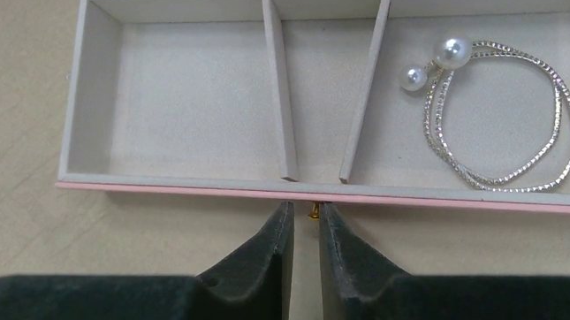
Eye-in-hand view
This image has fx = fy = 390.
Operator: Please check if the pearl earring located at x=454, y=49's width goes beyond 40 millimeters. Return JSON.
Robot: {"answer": true}
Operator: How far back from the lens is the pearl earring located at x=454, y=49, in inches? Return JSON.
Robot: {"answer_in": 6.2}
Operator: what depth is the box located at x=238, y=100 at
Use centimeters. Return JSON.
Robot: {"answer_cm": 18.1}
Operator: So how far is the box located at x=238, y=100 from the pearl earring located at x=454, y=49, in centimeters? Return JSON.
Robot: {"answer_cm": 9.8}
